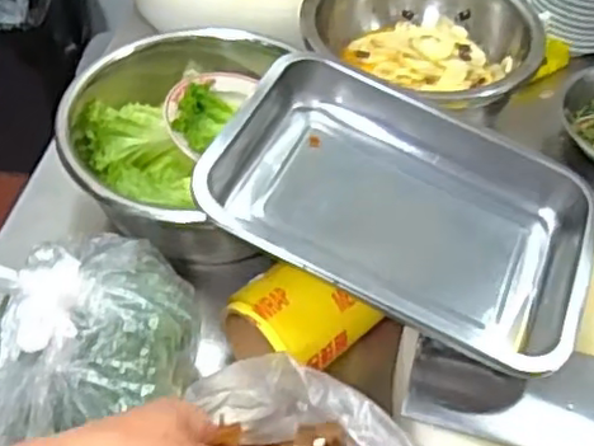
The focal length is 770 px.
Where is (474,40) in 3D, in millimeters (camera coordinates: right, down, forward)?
(207, -214, 878)

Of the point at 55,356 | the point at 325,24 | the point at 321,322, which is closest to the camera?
the point at 55,356

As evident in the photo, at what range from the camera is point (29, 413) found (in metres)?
0.521

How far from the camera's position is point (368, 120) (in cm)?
69.4

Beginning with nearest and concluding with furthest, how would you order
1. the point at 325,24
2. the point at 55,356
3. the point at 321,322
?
the point at 55,356
the point at 321,322
the point at 325,24

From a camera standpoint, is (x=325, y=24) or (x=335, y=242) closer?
(x=335, y=242)

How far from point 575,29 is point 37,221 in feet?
2.097

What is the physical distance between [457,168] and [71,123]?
0.355 meters

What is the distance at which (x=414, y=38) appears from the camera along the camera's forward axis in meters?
0.886

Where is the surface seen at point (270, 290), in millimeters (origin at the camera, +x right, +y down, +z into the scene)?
(-20, 52, 624)

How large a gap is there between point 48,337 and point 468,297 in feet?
1.044

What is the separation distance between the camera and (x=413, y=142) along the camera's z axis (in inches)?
27.26

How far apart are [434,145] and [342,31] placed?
0.228 metres

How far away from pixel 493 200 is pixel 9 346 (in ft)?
1.327

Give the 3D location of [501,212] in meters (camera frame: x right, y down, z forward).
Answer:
(0.180, -0.010, 0.669)

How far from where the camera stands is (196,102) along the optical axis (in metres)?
0.759

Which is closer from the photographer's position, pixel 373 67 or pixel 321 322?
pixel 321 322

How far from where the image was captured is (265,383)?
20.66 inches

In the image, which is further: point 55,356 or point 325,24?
point 325,24

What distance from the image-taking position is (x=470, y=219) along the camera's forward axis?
666mm

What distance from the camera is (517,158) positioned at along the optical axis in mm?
667

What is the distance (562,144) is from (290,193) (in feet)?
1.227

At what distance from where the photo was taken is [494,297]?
0.626 meters
